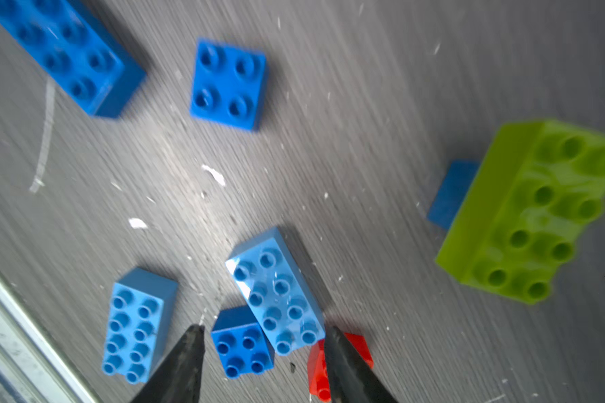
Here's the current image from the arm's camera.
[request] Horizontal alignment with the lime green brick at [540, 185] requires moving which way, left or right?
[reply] Right.
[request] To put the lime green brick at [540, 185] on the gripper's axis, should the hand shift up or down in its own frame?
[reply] Up.
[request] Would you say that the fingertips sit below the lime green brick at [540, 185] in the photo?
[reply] Yes.
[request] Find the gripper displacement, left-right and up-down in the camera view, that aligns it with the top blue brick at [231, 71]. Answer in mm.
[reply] Left by 20 millimetres, up by 92 millimetres.
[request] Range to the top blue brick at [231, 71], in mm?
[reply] 102 millimetres.
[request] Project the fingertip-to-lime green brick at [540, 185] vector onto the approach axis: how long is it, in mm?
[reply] 13 millimetres.
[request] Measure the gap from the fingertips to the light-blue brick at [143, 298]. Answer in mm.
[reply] 88 millimetres.
